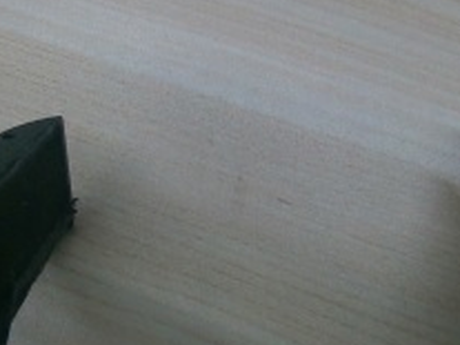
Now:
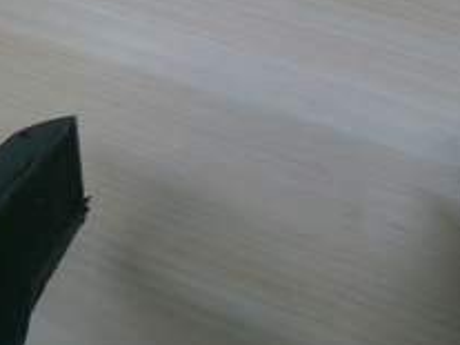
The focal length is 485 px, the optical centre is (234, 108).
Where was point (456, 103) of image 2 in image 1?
[352, 76]
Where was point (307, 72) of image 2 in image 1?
[204, 42]
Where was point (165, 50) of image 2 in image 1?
[55, 16]
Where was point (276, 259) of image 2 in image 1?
[155, 234]
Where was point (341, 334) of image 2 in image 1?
[217, 312]
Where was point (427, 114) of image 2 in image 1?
[322, 87]
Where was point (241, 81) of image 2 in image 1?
[133, 50]
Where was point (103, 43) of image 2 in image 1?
out of view
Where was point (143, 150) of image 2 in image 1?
[21, 120]
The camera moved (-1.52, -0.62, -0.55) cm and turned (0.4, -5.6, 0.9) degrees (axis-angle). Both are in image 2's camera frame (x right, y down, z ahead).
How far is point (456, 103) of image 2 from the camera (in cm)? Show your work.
Same point in image 1: (352, 76)
Lens distortion: small
With the camera's turn undone = (352, 76) rotated by (-0.4, 5.6, -0.9) degrees = (403, 76)
Shift in x = 403 - 456 = -53 px
Pixels from centre = 403 - 234 = 169 px
Depth = (focal length · move right - pixels from centre · move ahead) / shift = (485 · (-1.52) - 169 · (-0.55)) / (-53) = (-737.2 - (-92.95)) / (-53) = -644.25 / (-53) = 12.2 cm
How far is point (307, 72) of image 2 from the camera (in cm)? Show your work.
Same point in image 1: (204, 42)
Lens distortion: small
With the camera's turn undone = (204, 42) rotated by (-0.4, 5.6, -0.9) degrees = (250, 46)
Shift in x = 250 - 307 = -57 px
Pixels from centre = 250 - 234 = 16 px
Depth = (focal length · move right - pixels from centre · move ahead) / shift = (485 · (-1.52) - 16 · (-0.55)) / (-57) = (-737.2 - (-8.8)) / (-57) = -728.4 / (-57) = 12.8 cm
